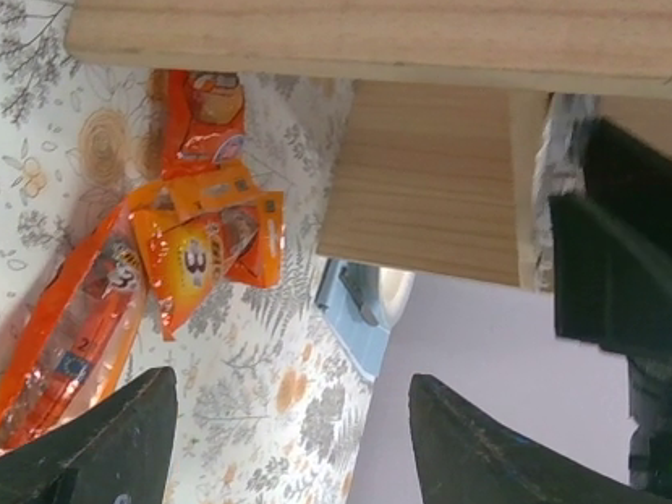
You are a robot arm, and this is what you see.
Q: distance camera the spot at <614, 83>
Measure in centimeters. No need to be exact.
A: Roughly 22 centimeters.
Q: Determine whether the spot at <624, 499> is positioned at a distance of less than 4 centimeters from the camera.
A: No
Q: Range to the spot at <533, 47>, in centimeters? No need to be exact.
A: Maybe 23 centimeters.
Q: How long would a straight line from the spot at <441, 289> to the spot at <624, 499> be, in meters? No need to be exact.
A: Roughly 0.98 meters.
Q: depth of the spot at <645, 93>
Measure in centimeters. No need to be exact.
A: 23 centimeters or so.
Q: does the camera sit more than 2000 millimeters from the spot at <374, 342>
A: No
